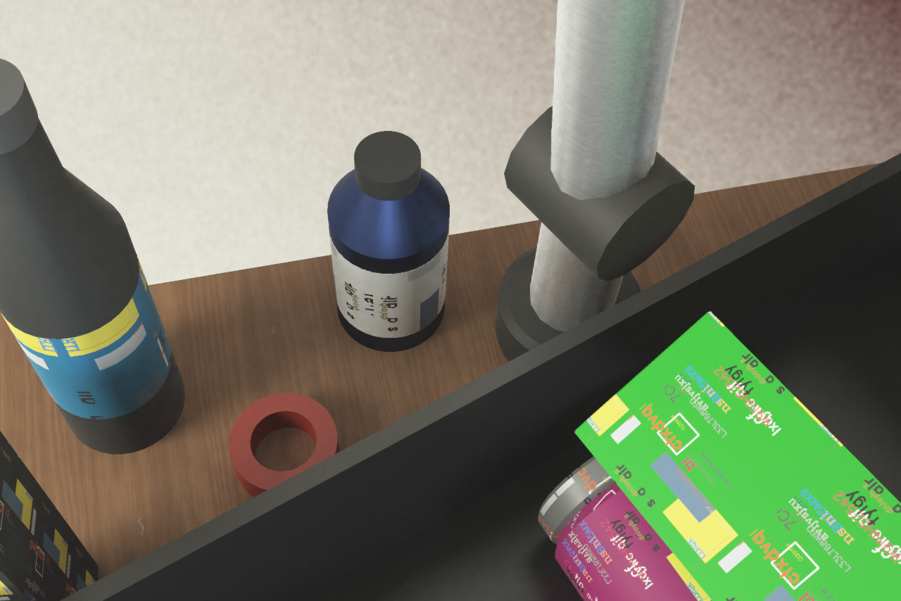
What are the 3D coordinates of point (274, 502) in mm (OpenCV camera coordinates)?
(-66, 75, 416)

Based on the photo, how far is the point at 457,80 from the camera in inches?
67.14

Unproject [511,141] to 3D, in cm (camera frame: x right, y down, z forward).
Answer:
(9.0, -23.5, 164.5)

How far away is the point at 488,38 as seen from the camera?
175.5 centimetres

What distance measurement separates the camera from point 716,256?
1.581 feet

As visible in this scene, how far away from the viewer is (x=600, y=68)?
0.390 metres

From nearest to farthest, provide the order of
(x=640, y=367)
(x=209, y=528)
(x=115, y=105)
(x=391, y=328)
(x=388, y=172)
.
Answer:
(x=209, y=528) → (x=388, y=172) → (x=640, y=367) → (x=391, y=328) → (x=115, y=105)

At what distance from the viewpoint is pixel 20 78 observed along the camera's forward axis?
0.376 metres

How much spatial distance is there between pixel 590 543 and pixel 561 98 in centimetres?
18.7

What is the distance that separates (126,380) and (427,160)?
115.2 centimetres

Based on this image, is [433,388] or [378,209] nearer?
[378,209]

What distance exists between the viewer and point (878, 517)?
0.329m

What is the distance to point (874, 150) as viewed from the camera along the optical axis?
1659 mm

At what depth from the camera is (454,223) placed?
1562 millimetres

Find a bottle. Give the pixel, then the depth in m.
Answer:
[389, 245], 0.511 m

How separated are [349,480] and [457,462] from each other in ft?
0.218

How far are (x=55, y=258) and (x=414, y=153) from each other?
162 mm

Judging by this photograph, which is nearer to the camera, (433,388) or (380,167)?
(380,167)
